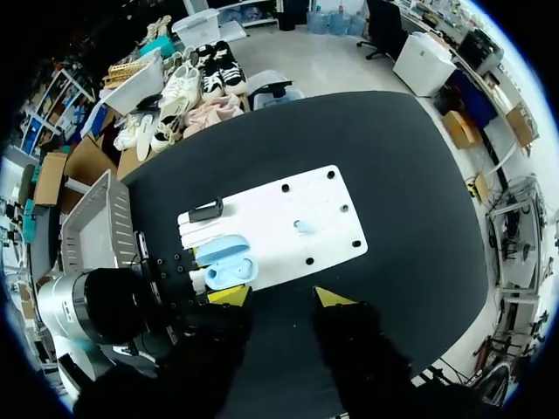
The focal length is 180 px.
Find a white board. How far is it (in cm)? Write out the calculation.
Pixel: (263, 214)
Endpoints: (256, 188), (287, 281)
Size in the image = sqrt((287 - 256)^2 + (281 - 188)^2) = 98 px
Real size ≈ 15.7 cm
Distance = focal length * real size / size in the image = 180 * 15.7 / 98 = 28.8 cm
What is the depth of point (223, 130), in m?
0.336
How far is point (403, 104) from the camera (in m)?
0.346
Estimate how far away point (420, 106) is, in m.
0.347
